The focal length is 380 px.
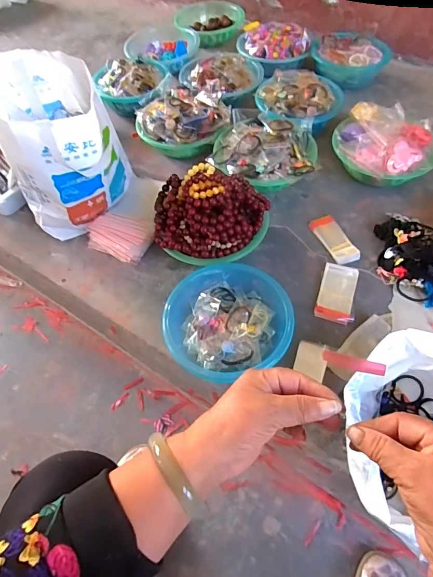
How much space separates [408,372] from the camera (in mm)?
656

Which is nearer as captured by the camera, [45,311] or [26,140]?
[26,140]

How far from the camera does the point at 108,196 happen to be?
841mm

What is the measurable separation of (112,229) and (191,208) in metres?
0.191

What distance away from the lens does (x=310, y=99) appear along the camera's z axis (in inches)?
37.29

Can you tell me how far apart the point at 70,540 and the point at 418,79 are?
1447 millimetres

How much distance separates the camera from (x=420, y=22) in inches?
45.15

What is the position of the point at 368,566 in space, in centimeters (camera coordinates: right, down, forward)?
(26.1, 47.6, 65.4)

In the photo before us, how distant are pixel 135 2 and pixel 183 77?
2.643ft

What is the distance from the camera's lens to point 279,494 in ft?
2.458

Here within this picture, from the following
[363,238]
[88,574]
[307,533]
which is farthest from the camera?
[363,238]

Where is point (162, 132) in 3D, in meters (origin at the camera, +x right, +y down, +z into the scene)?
(-0.133, -0.386, 0.941)

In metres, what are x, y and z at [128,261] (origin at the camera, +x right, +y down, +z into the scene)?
(-0.187, -0.058, 0.813)

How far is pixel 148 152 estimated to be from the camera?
104.1cm

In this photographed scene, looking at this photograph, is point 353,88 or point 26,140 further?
point 353,88

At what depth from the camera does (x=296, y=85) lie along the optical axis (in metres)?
1.013

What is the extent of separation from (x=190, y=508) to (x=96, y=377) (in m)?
0.651

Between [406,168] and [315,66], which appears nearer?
[406,168]

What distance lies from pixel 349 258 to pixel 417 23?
34.70 inches

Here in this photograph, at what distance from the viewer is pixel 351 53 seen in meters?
1.112

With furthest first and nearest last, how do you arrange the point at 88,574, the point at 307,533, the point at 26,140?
the point at 307,533 → the point at 26,140 → the point at 88,574

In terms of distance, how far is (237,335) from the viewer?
26.39 inches

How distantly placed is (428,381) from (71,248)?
30.20 inches
